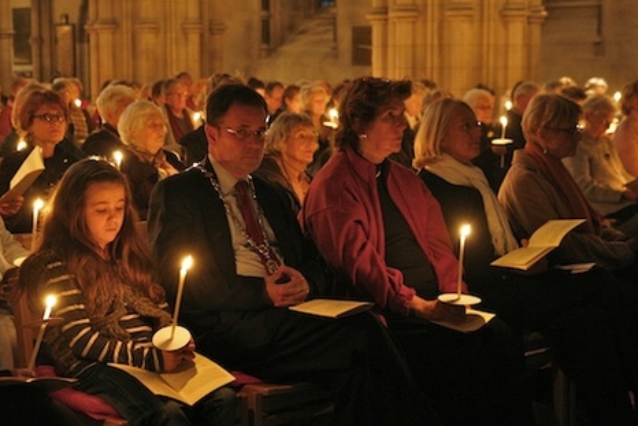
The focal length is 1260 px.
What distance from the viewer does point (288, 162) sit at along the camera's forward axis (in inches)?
272

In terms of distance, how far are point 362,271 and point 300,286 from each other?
17.1 inches

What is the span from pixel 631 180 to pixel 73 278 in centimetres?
510

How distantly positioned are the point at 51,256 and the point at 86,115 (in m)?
8.19

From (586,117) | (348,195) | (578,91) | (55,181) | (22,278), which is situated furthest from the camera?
(578,91)

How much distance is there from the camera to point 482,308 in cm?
594

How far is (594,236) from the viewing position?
6.20 m

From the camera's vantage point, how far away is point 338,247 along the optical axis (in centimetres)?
541

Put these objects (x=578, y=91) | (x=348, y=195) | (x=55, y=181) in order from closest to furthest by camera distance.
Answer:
(x=348, y=195) → (x=55, y=181) → (x=578, y=91)

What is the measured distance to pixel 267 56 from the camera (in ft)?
83.7

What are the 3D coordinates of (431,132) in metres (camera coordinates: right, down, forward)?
(0.55, -0.39, 6.11)

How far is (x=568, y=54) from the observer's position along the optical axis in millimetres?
20804

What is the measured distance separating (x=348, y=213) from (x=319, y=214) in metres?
0.13

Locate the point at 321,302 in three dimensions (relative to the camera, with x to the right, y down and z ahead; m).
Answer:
(0.01, 0.35, 4.93)

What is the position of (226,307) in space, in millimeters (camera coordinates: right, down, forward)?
(-365, 373, 4974)

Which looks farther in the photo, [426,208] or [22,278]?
[426,208]

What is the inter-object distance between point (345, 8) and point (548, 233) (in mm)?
18874

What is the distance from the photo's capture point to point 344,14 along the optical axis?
79.3ft

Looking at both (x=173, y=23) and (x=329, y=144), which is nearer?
(x=329, y=144)

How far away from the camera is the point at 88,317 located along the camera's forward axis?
4549 mm

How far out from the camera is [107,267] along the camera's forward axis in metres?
4.61

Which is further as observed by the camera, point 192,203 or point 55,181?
point 55,181

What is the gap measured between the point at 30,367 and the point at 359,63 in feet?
62.8
